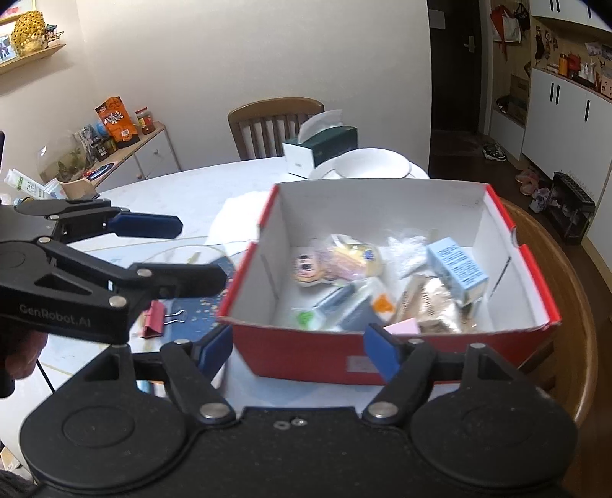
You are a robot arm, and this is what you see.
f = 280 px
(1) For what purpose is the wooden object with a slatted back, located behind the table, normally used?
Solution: Sitting on
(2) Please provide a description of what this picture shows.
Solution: Black gripper devices with blue-tipped jaws are positioned around a red and white box holding assorted small packaged items on a table in a home interior.
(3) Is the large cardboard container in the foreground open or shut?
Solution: The large cardboard container is open.
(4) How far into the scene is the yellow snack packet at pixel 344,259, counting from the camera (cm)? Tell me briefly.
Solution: Looks like 32.2 centimetres.
